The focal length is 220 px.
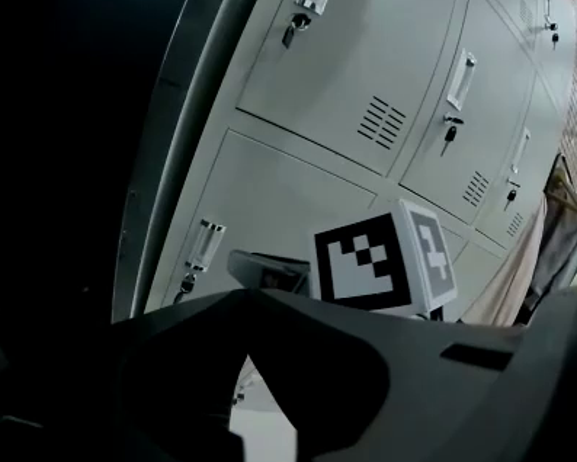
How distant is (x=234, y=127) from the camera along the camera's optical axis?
27.0 centimetres

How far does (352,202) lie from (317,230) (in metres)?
0.234

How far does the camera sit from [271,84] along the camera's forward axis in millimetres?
248

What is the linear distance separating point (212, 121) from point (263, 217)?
0.168 m

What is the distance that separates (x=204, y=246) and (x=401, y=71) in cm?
42.8

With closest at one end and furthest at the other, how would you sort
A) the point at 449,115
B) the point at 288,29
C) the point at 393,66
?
the point at 288,29 → the point at 393,66 → the point at 449,115

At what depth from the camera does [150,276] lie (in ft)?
1.292

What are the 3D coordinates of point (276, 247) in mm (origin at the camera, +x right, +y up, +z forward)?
(-20, -29, 387)

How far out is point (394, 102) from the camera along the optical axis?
0.287 meters

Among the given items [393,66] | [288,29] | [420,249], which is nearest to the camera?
[420,249]

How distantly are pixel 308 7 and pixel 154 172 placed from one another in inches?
11.33

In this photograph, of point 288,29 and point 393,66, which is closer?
point 288,29

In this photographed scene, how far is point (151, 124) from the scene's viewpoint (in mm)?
121

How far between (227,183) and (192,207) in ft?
0.231

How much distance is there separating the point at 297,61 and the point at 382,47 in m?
0.136

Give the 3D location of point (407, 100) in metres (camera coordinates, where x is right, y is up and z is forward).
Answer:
(0.195, 0.191, 0.289)

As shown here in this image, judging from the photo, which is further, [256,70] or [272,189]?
[272,189]

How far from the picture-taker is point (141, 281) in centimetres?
38.1

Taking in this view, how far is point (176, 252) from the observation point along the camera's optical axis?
1.203 ft

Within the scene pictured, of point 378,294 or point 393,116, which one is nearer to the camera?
point 378,294

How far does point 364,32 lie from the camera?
0.745 ft

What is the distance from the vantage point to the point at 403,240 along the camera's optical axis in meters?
0.117

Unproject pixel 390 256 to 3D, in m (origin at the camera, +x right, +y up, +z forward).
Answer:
(0.055, -0.015, 0.120)
